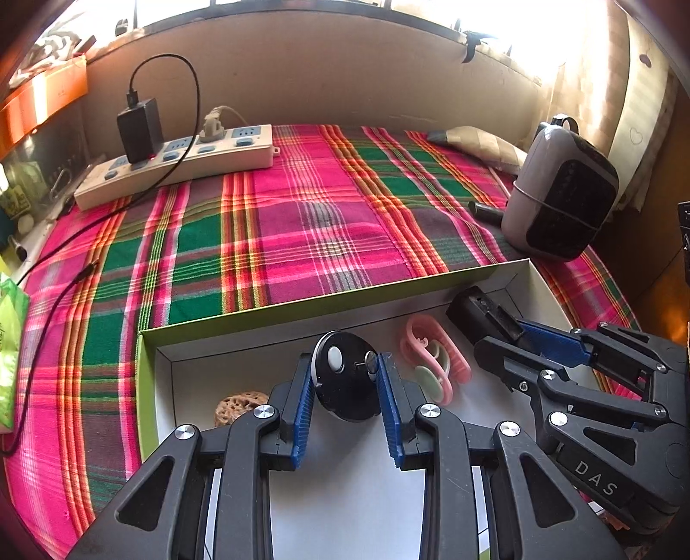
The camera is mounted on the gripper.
the grey heater at (561, 202) to the white button at (335, 358) straight line (cm) = 22.6
distance between the brown carved nut at (236, 404) and the pink clip at (431, 361) (cm) = 9.3
far object the pink clip at (431, 361) vs pixel (245, 197) = pixel (245, 197)
direct distance pixel (245, 197)–pixel (290, 474) (cm) = 21.1
